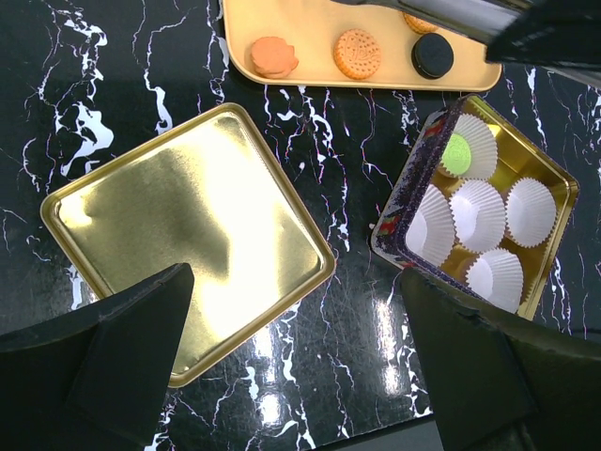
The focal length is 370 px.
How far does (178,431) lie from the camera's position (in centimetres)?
29.3

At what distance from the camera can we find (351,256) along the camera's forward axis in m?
0.351

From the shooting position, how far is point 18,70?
0.889 ft

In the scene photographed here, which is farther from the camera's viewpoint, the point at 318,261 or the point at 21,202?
the point at 318,261

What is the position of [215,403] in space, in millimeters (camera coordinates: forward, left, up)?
(304, 72, -146)

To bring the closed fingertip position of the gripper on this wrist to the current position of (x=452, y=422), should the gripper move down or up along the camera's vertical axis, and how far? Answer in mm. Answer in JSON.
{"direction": "down", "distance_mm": 35}

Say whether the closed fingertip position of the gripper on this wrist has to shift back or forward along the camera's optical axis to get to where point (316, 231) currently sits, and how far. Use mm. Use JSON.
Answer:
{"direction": "forward", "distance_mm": 183}

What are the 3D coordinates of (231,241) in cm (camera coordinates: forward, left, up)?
(31.3, 6.0, -1.1)

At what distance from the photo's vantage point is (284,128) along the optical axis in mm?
336

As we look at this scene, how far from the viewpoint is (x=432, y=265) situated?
0.324 meters

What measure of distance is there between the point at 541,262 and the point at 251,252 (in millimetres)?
295

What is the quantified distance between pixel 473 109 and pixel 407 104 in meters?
0.065

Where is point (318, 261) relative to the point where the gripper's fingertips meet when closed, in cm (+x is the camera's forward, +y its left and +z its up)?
(18.8, -1.7, -1.1)

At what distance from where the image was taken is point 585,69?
195 mm

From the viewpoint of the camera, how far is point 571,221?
0.452 metres

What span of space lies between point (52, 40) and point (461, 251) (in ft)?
1.281

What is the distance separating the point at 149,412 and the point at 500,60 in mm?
264

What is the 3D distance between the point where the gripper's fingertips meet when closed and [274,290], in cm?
17.8

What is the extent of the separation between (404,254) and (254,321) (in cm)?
14.1

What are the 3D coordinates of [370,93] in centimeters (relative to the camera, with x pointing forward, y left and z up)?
(36.8, -6.9, 13.7)

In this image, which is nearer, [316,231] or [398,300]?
[316,231]

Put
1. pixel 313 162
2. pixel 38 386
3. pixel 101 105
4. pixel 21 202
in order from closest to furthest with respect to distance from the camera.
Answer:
pixel 38 386, pixel 21 202, pixel 101 105, pixel 313 162

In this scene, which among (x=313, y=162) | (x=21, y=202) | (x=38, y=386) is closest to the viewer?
(x=38, y=386)

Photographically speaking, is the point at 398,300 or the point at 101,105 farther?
the point at 398,300

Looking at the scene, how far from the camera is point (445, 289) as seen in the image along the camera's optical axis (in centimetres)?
11.4

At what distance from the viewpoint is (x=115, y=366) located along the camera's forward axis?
0.088 metres

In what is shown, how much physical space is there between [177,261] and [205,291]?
0.109 ft
